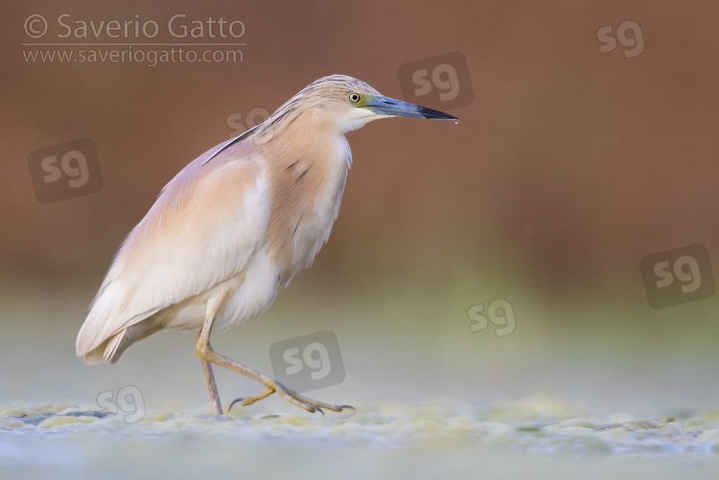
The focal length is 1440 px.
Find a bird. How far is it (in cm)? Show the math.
Position in the image: (237, 230)
Endpoints: (113, 363), (369, 86)
Size in the image = sqrt((369 - 113)^2 + (363 - 86)^2) = 377 px
Real size ≈ 25.5 cm
Distance from the camera = focal length * real size / size in the image = 1440 * 25.5 / 377 = 97.4 cm
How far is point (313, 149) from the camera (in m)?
0.980
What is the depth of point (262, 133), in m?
0.997
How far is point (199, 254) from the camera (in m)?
0.967
